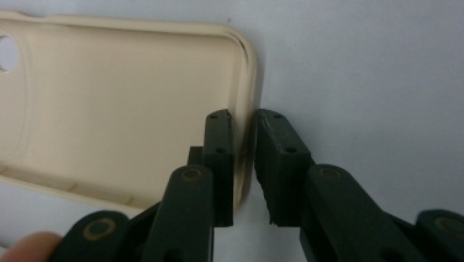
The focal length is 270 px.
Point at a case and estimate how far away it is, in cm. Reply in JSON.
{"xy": [91, 92], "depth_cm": 12.4}
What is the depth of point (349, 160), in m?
0.099
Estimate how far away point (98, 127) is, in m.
0.126
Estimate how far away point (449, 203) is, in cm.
9.2
